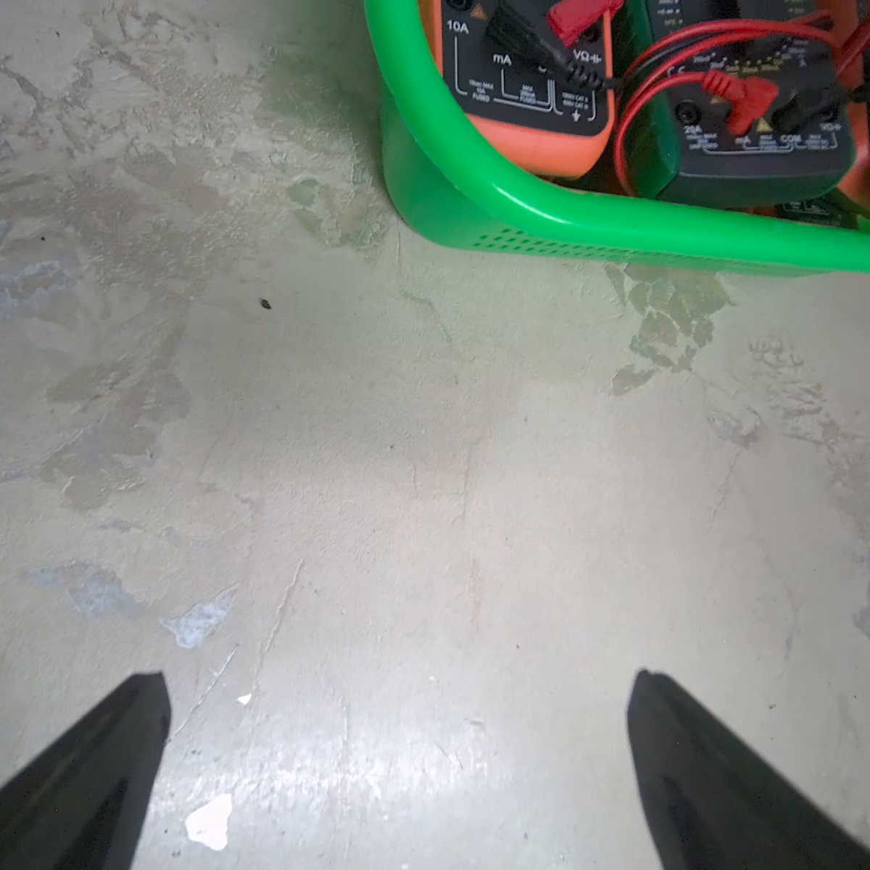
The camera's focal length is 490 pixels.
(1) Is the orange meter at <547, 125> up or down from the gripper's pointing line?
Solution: up
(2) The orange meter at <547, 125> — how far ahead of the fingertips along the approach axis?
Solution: roughly 13.5 cm
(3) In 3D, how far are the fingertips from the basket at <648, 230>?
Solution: roughly 15.3 cm
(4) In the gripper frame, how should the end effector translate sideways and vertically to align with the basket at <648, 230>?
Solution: right by 8.1 cm and up by 6.9 cm
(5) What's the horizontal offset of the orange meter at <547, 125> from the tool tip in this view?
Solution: right by 5.0 cm
